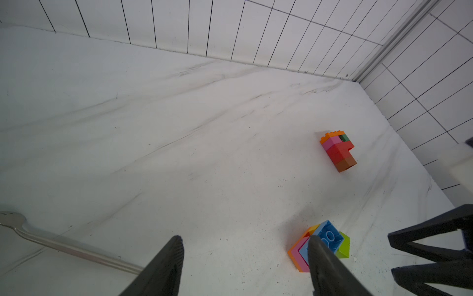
### On which side, left or right, of the fingers is the small blue lego brick at [326, 231]?
A: right B: left
A

### What is the remaining forward travel for the fingers to reach the small blue lego brick at [326, 231]?
A: 5.1 centimeters B: 22.2 centimeters C: 10.7 centimeters
C

